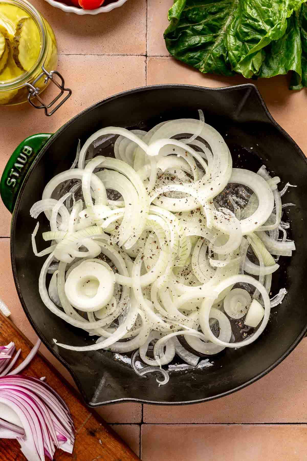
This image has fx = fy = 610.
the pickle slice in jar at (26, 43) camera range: 0.520 meters
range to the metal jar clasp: 0.518 meters
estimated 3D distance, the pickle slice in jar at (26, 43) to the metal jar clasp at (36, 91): 0.041 meters
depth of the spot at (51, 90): 0.567 meters
